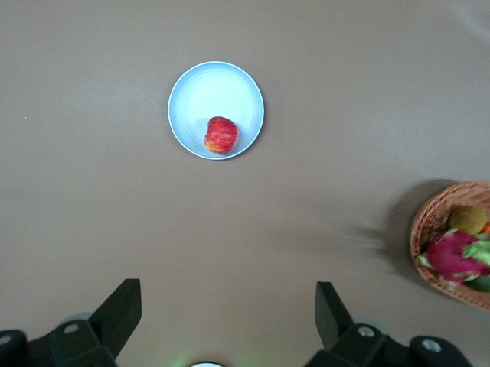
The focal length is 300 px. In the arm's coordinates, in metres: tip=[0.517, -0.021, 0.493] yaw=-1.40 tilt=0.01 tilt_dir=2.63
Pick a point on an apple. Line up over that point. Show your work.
Apple: pixel (222, 135)
Spot straight below the gripper: (244, 193)
Gap right in the picture ≈ -0.039 m
Gap up in the picture ≈ 0.121 m
Picture right, in the arm's axes = (cos(yaw), sin(yaw)) = (cos(-1.40), sin(-1.40)) = (0.170, -0.985)
Picture up, in the arm's axes = (-sin(yaw), cos(yaw)) = (0.985, 0.170)
Move = gap right * picture right + gap up * picture up = -0.039 * (0.170, -0.985) + 0.121 * (0.985, 0.170) = (0.113, 0.059) m
New position = tip + move = (0.517, -0.021) + (0.113, 0.059) = (0.630, 0.038) m
Distance to move = sqrt(0.113^2 + 0.059^2) = 0.127 m
Already lined up (within 0.02 m)? 0.127 >= 0.02, so no
